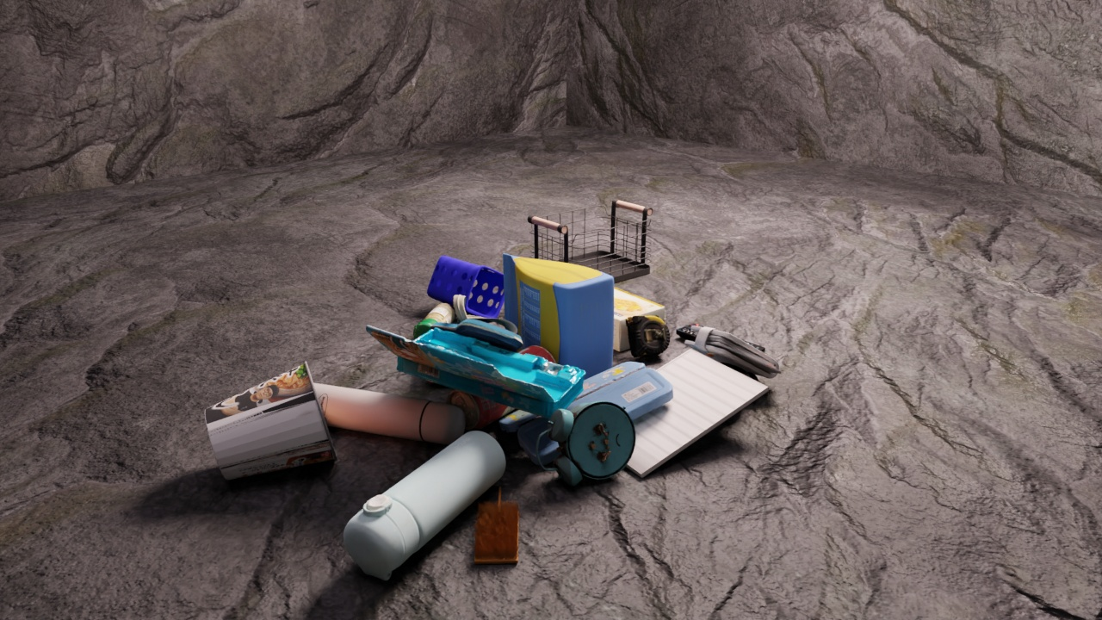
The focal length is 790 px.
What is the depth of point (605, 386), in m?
0.99
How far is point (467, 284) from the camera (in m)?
1.35
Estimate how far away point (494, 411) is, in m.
1.03
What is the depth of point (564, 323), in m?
1.14
